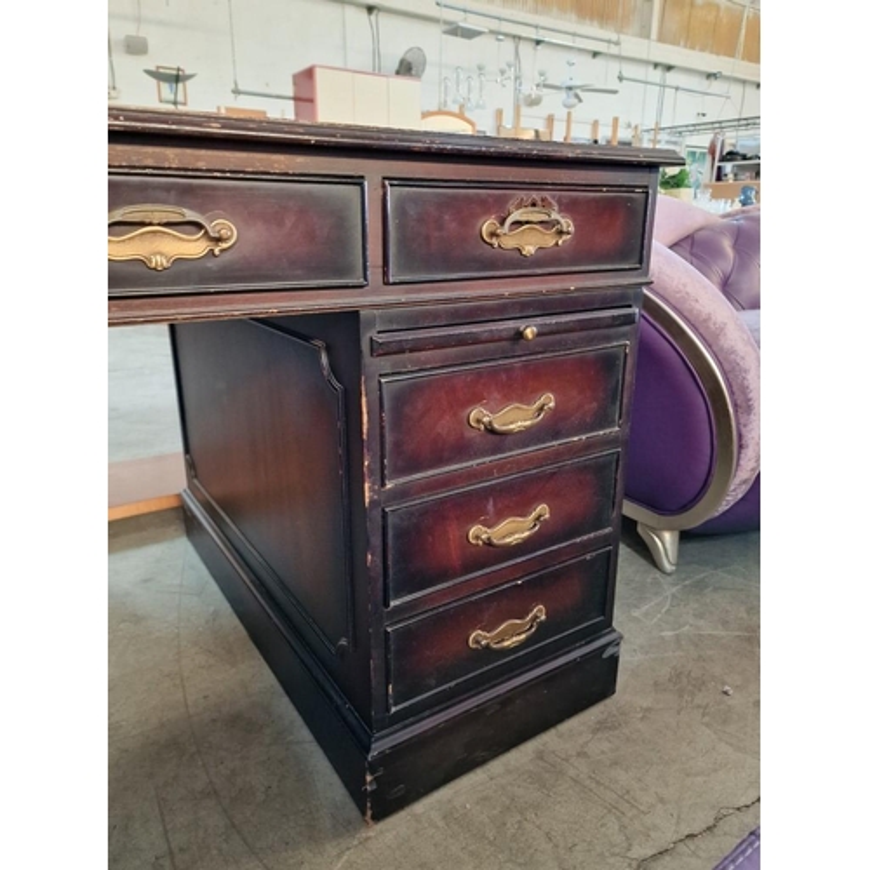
Q: Which is the closer of the two, the purple velvet armchair or the pedestal desk at (395,411)?
A: the pedestal desk
